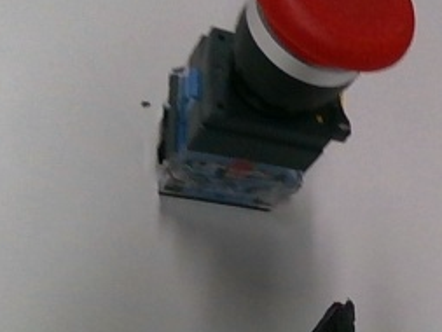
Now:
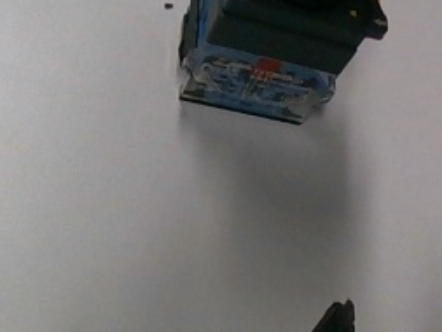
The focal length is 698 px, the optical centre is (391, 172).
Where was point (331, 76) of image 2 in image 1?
[299, 172]
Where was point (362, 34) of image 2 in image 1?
[327, 137]
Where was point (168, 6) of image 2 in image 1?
[145, 104]
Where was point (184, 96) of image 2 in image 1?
[163, 191]
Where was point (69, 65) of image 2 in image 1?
[57, 167]
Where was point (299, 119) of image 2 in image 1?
[269, 207]
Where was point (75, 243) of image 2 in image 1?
out of view
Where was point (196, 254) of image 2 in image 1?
out of view
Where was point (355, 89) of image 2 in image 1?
[318, 173]
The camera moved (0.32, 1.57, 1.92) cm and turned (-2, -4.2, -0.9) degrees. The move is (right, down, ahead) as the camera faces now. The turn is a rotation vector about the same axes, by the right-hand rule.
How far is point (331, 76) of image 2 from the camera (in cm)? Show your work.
Match in image 1: (299, 172)
Lens distortion: small
With the camera's turn undone = (299, 172) rotated by (2, 4.2, 0.9) degrees = (351, 147)
Disparity in y = 147 − 76 = 71 px
Pixels from centre = 147 − 172 = -25 px
Depth = (focal length × move down − pixels from centre × move ahead) ÷ disparity = (698 × 1.57 − (-25) × 1.92) ÷ 71 = (1095.86 − (-48)) ÷ 71 = 1143.86 ÷ 71 = 16.1 cm
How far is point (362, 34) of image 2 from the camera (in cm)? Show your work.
Match in image 1: (327, 137)
Lens distortion: small
With the camera's turn undone = (327, 137) rotated by (2, 4.2, 0.9) degrees = (379, 112)
Disparity in y = 112 − 34 = 78 px
Pixels from centre = 112 − 172 = -60 px
Depth = (focal length × move down − pixels from centre × move ahead) ÷ disparity = (698 × 1.57 − (-60) × 1.92) ÷ 78 = (1095.86 − (-115.2)) ÷ 78 = 1211.06 ÷ 78 = 15.5 cm
